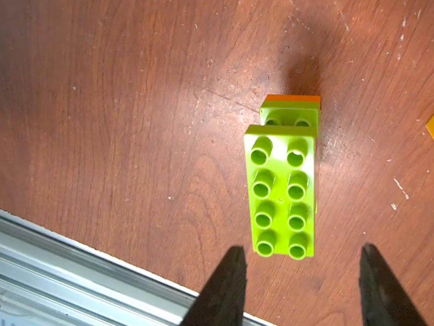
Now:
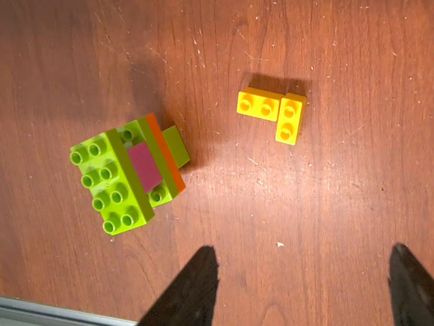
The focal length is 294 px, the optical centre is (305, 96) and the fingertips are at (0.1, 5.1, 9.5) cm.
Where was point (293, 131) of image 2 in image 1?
out of view
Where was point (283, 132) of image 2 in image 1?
out of view
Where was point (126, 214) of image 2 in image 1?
[299, 243]
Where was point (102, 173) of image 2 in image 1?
[291, 190]
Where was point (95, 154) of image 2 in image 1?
[292, 163]
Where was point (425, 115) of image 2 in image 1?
out of view
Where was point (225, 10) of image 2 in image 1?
out of view
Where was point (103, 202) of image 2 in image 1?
[270, 218]
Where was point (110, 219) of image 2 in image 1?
[268, 240]
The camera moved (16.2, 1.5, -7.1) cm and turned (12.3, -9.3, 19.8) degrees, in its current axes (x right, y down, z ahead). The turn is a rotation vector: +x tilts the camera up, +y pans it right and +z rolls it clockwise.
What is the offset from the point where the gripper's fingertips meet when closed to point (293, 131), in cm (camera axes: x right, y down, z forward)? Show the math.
Match in image 1: out of view, so can't triangulate
Depth by eye ≈ 21.5 cm
Right of the camera ≈ -0.8 cm
Down from the camera ≈ 2.4 cm
From the fingertips = (right, down, depth) − fingertips = (-0.8, 2.4, 21.5) − (0.1, 5.1, 9.5) = (-0.9, -2.7, 12.0) cm
Is that point where the fingertips would close? no
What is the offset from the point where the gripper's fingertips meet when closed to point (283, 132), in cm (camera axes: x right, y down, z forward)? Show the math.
Match in image 1: out of view, so can't triangulate
Depth by eye ≈ 21.6 cm
Right of the camera = (x − centre x) × depth ÷ focal length = (283 − 305) × 21.6 ÷ 294 = -1.6 cm
Down from the camera = (y − centre y) × depth ÷ focal length = (132 − 96) × 21.6 ÷ 294 = 2.6 cm
From the fingertips = (right, down, depth) − fingertips = (-1.6, 2.6, 21.6) − (0.1, 5.1, 9.5) = (-1.7, -2.5, 12.1) cm
Is that point where the fingertips would close? no
